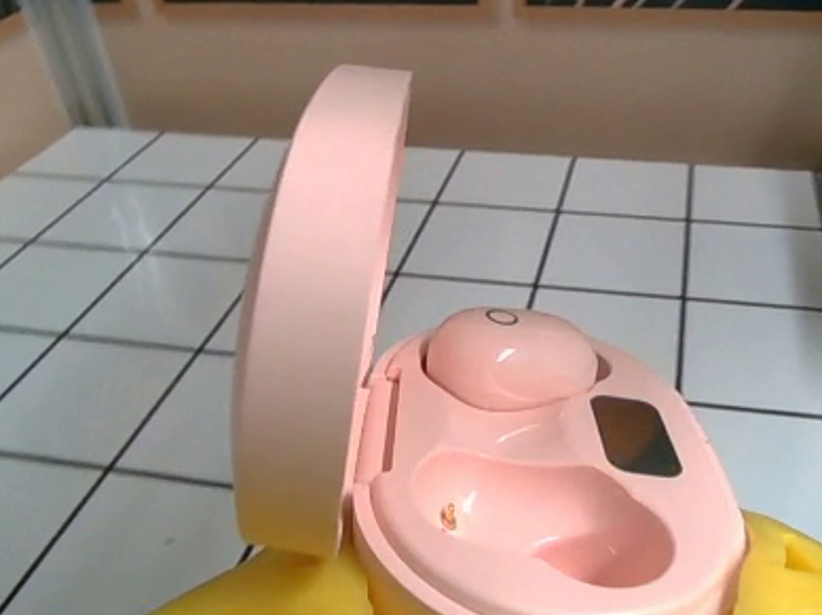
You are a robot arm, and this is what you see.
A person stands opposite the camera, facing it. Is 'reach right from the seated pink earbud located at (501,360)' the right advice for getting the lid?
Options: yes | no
yes
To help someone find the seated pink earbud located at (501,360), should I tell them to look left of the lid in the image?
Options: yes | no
no
